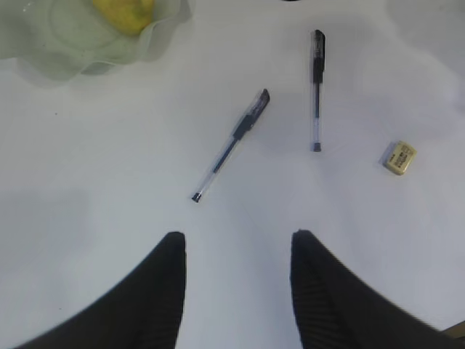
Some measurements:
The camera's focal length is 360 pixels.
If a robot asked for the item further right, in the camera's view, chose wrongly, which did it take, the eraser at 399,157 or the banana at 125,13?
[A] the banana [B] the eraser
A
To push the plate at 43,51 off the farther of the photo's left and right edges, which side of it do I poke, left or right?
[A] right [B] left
B
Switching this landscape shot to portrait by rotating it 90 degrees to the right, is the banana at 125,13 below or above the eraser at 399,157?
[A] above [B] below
A
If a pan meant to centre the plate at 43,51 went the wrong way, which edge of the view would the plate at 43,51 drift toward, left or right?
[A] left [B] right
A
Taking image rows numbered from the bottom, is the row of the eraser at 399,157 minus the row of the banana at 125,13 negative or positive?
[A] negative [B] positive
A
